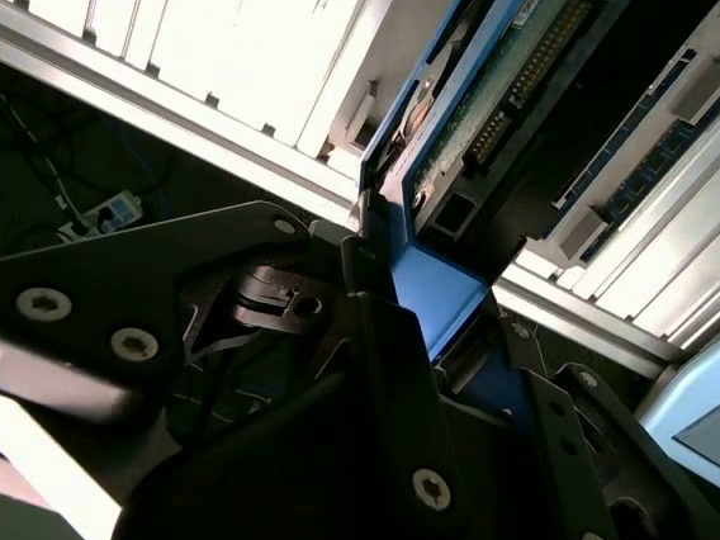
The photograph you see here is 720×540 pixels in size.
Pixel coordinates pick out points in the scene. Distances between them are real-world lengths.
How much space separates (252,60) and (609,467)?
29.7cm

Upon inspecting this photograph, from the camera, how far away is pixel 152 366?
0.217 ft

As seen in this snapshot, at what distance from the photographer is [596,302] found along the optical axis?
393 mm

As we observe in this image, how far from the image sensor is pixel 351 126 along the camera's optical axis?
0.952 ft

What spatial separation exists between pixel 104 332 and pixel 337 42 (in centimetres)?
28.1

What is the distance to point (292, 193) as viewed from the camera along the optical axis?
35.6 centimetres

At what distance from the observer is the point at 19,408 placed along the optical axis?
0.06 metres

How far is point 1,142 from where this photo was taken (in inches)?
47.07

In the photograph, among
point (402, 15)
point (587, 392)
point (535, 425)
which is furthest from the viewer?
point (402, 15)

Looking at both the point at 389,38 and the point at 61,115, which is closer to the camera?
the point at 389,38

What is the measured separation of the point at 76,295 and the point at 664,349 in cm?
46.0

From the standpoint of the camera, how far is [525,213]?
0.12 meters

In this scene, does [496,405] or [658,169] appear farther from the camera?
[658,169]

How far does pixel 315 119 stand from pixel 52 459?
0.963 feet

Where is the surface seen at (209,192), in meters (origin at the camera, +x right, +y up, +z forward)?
(-0.368, 0.191, 1.245)

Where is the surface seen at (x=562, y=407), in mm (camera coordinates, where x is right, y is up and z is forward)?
(39, -27, 95)

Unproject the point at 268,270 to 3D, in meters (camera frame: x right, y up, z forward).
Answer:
(-0.019, 0.000, 0.104)

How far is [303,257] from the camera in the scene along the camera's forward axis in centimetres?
11.2

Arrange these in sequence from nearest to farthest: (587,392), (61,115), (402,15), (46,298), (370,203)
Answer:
(46,298), (587,392), (370,203), (402,15), (61,115)

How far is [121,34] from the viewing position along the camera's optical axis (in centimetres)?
30.9

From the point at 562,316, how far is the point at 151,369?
1.274 ft

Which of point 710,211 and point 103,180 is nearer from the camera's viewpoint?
point 710,211

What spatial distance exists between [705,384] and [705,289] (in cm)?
7.6
